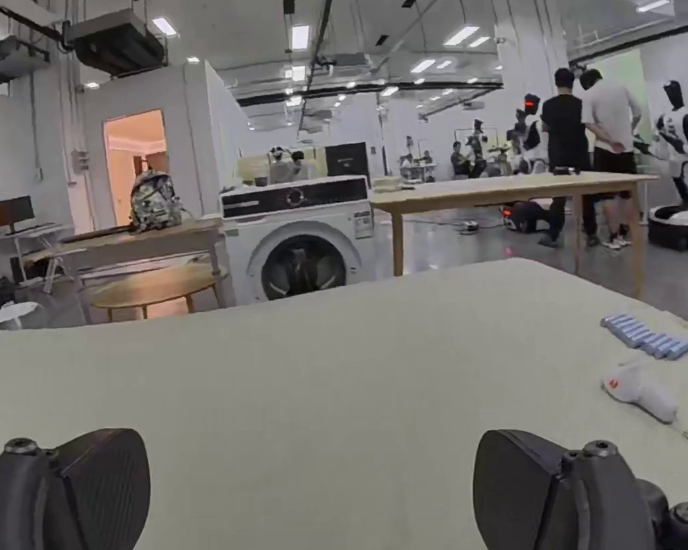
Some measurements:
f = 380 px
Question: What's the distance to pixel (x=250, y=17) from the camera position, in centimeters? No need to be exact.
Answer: That's 708 cm.

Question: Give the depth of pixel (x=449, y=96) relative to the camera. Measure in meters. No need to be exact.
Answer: 7.49 m or so.

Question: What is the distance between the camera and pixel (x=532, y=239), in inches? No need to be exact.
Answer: I'd say 148 in.

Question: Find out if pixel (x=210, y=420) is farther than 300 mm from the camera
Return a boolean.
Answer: True

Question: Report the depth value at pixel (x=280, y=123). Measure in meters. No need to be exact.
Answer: That's 7.81 m.

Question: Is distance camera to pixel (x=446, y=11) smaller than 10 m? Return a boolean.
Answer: True

